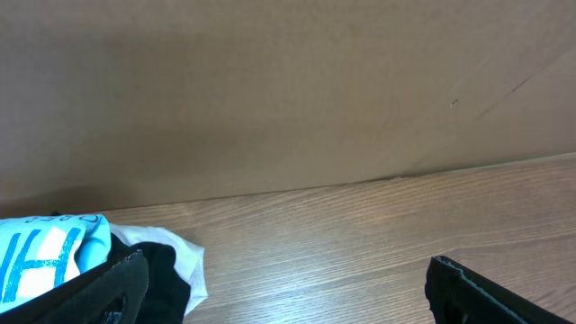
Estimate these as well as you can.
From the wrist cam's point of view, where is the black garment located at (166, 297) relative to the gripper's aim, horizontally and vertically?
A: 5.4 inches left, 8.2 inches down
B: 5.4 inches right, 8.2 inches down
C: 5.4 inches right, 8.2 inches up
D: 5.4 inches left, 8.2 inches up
A: 5.4 inches left, 8.2 inches down
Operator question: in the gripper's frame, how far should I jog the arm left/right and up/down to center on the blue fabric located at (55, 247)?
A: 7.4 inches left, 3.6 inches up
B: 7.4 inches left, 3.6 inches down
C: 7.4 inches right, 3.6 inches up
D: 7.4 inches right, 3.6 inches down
B: 7.4 inches left, 3.6 inches down
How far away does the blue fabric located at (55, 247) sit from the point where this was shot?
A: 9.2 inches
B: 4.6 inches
A: 9.2 inches
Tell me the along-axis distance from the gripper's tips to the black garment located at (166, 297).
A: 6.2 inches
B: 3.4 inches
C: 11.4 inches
A: 6.2 inches
